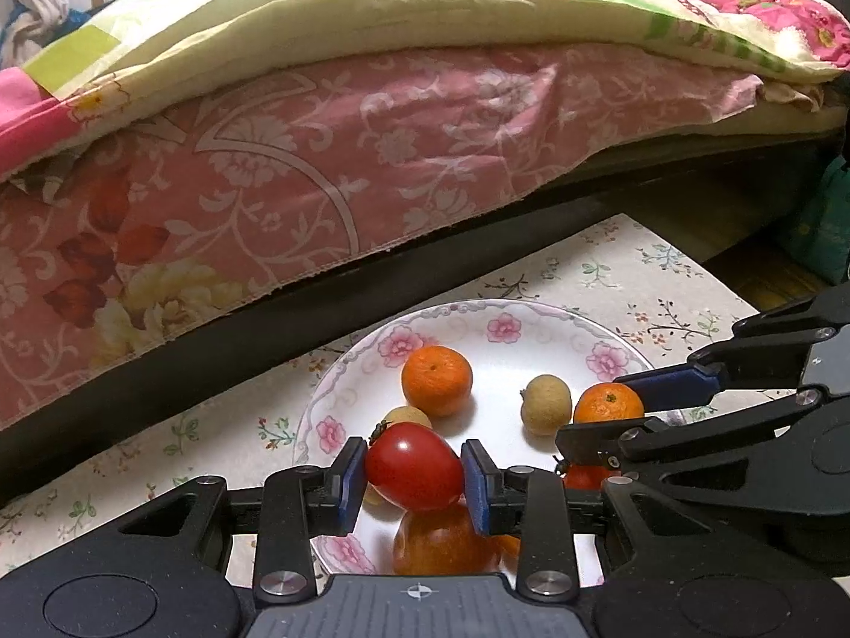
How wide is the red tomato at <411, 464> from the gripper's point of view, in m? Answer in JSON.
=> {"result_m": 0.032}
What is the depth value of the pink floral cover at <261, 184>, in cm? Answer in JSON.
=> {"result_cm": 21.8}
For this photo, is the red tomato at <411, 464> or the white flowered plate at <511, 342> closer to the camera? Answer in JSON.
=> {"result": "red tomato"}
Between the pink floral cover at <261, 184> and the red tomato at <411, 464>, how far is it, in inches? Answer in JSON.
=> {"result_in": 6.6}
